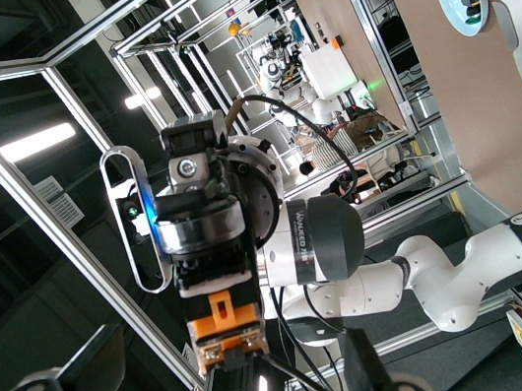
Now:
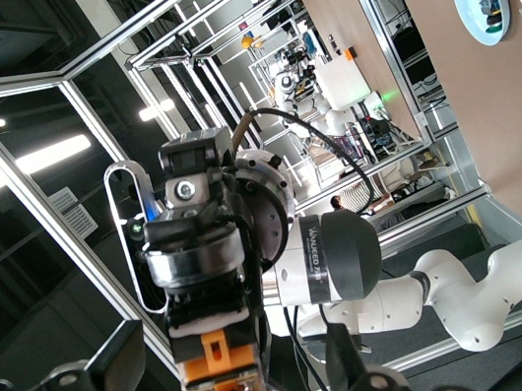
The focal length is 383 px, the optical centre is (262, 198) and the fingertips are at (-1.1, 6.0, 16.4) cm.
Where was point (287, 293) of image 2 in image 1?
[274, 273]
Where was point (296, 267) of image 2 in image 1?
[284, 249]
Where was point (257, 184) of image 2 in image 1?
[249, 166]
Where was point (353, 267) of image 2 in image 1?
[337, 249]
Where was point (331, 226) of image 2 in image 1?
[317, 209]
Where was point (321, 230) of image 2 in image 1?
[308, 214]
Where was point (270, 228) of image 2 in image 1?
[262, 207]
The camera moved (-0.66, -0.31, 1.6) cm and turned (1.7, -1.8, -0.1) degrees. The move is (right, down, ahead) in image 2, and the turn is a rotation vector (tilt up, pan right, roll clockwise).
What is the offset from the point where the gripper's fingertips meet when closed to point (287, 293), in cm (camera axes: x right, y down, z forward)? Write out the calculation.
Same point in image 1: (274, 273)
Lens distortion: small
Without the rotation = (274, 273) rotated by (-1.7, 1.8, 0.1) degrees = (286, 285)
Disparity in y = 285 - 293 = -8 px, too small to triangulate
Depth by eye ≈ 40.9 cm
Right of the camera = (x - centre x) × depth / focal length = (287 - 262) × 40.9 / 383 = 2.7 cm
Down from the camera = (y - centre y) × depth / focal length = (293 - 198) × 40.9 / 383 = 10.1 cm
Offset = (right, down, depth) - fingertips = (2.7, 10.1, 40.9) - (-1.1, 6.0, 16.4) = (3.8, 4.1, 24.5) cm
If I closed now, would that point be between the fingertips? no
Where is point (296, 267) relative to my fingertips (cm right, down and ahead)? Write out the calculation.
Same point in image 1: (284, 249)
Lens distortion: small
Without the rotation = (284, 249) rotated by (-1.7, 1.8, 0.1) degrees = (296, 261)
Disparity in y = 261 - 267 = -6 px, too small to triangulate
Depth by eye ≈ 40.4 cm
Right of the camera = (x - centre x) × depth / focal length = (296 - 262) × 40.4 / 383 = 3.6 cm
Down from the camera = (y - centre y) × depth / focal length = (267 - 198) × 40.4 / 383 = 7.3 cm
Offset = (right, down, depth) - fingertips = (3.6, 7.3, 40.4) - (-1.1, 6.0, 16.4) = (4.7, 1.3, 24.0) cm
If I closed now, would that point be between the fingertips? no
